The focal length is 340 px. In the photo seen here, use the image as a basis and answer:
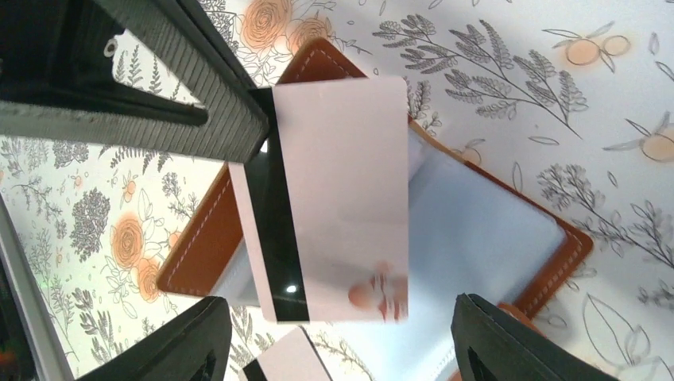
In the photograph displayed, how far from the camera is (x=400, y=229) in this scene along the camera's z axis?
10.9 cm

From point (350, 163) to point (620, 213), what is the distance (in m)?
0.11

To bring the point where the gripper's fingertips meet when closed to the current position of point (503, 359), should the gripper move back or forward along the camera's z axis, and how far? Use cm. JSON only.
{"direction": "back", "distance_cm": 2.6}

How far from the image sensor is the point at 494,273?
127 mm

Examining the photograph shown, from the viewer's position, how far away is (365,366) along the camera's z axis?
15.5 centimetres

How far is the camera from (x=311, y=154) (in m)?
0.10

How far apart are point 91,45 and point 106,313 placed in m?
0.24

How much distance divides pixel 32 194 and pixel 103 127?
35.7cm

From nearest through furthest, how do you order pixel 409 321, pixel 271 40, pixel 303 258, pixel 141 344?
pixel 141 344 < pixel 303 258 < pixel 409 321 < pixel 271 40

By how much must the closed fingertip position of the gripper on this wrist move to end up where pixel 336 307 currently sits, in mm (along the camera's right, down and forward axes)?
(-3, 7, 27)

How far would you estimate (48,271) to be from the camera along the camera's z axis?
12.33 inches

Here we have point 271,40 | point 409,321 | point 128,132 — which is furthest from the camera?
point 271,40

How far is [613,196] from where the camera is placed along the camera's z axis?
0.423 ft

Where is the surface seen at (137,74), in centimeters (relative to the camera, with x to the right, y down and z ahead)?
(-16.8, -10.0, 28.3)

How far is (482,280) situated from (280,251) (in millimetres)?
76

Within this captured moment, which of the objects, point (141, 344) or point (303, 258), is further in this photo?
point (303, 258)

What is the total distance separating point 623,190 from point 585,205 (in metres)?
0.01

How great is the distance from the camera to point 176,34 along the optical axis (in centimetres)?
8.2

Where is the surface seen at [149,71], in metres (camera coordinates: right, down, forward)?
(-0.154, -0.099, 0.275)

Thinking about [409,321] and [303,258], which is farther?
[409,321]

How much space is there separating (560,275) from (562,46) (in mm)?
95

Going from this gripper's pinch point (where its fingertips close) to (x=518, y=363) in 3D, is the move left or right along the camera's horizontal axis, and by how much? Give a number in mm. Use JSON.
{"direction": "right", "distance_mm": 32}

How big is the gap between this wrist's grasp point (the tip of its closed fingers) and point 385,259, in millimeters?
26

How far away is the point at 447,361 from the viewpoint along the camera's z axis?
0.13m

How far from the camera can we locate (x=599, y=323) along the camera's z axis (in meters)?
0.13

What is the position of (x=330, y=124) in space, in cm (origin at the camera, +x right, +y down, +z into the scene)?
(-0.2, -2.0, 9.6)

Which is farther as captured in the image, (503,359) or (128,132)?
(128,132)
